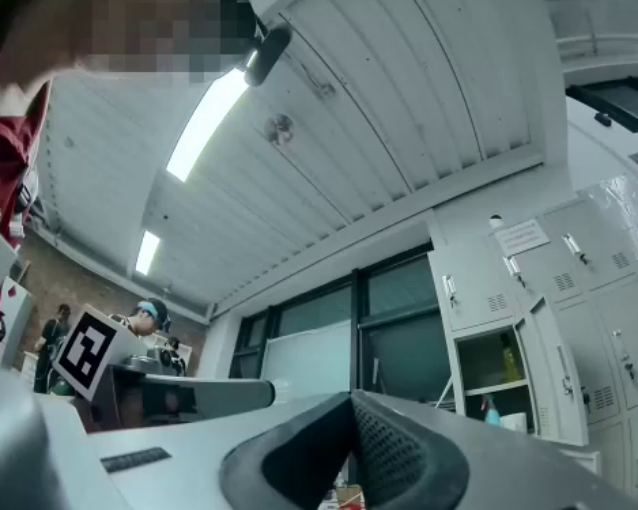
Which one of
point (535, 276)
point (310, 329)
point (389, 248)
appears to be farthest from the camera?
point (310, 329)

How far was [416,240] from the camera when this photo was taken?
1923mm

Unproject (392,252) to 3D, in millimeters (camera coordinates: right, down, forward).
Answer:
(779, -43, 2113)

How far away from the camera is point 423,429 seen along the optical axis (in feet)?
0.172

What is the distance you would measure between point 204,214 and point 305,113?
163.1cm

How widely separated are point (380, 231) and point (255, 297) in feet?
7.394

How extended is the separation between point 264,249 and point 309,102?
1832 millimetres

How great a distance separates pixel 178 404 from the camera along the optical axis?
13.4 cm

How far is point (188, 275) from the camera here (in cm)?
344.7

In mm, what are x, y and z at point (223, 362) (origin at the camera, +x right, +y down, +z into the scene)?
(-1735, 1812, 3208)

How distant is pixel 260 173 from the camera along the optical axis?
1970 millimetres

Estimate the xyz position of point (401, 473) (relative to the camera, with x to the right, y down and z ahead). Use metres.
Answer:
(0.029, 0.082, 0.047)

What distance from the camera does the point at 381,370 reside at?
5.318ft

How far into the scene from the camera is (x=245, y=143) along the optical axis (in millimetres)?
1754

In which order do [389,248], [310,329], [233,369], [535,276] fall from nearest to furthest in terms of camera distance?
[535,276], [389,248], [310,329], [233,369]

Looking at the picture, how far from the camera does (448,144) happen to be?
1.494 m

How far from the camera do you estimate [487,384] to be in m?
0.699

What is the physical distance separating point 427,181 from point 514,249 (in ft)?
4.341

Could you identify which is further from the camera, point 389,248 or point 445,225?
point 389,248

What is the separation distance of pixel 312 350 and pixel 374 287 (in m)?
1.044

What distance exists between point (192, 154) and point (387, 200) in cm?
174.9

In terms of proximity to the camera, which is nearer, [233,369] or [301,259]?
[301,259]
